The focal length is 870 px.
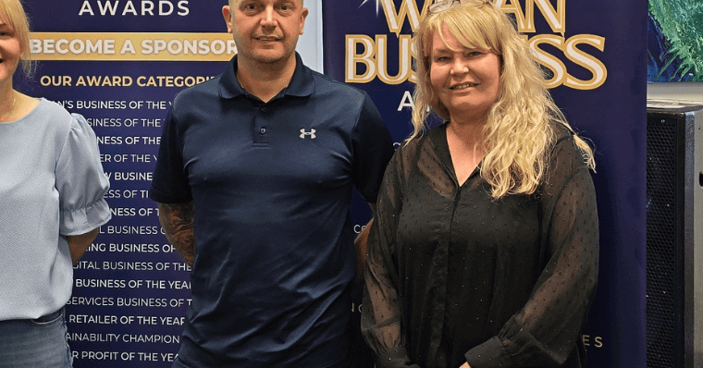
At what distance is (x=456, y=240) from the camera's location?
1.76m

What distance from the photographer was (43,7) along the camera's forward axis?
2.62 meters

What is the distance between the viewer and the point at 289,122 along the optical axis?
2.02 m

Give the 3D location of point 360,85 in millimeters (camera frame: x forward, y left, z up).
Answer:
(2445, -24, 279)

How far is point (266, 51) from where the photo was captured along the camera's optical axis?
1.98m

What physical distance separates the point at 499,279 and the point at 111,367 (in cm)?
149

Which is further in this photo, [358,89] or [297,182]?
[358,89]

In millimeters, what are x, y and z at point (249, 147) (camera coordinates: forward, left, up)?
(1994, 237, 85)

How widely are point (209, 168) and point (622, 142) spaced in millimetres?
997

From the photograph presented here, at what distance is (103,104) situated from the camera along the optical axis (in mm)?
2665

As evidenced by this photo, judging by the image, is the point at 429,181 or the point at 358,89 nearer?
the point at 429,181

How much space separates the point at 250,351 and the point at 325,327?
179 mm

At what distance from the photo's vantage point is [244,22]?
78.7 inches

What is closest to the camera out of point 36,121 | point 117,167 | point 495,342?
point 495,342

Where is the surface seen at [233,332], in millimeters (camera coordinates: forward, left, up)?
(1982, 270, -339)

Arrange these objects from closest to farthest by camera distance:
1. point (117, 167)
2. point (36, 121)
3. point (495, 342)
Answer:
1. point (495, 342)
2. point (36, 121)
3. point (117, 167)

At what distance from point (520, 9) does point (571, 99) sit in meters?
0.27

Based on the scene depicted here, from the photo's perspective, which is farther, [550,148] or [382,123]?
[382,123]

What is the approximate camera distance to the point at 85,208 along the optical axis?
213 cm

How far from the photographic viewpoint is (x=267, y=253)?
195cm

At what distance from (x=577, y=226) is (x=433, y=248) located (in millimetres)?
287

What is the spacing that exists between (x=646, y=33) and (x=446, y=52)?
61 cm

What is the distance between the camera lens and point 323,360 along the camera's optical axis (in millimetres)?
2001
